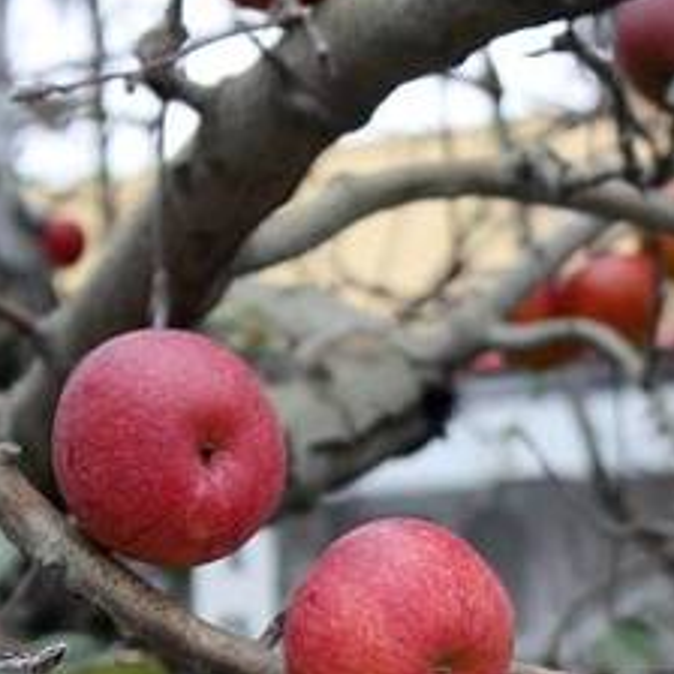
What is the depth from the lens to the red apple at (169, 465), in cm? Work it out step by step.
Edges: (169, 329), (169, 569)
True size parallel to the image plane ≈ 10.2 cm
Size in the image = 569 − 329 = 240 px
Focal length ≈ 2220 px
Depth = focal length × true size / size in the image = 2220 × 10.2 / 240 = 94.3 cm
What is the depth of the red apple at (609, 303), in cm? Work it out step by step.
Edges: (556, 299), (661, 299)
True size parallel to the image plane ≈ 11.7 cm
Size in the image = 661 − 556 = 105 px
Depth = focal length × true size / size in the image = 2220 × 11.7 / 105 = 247.4 cm
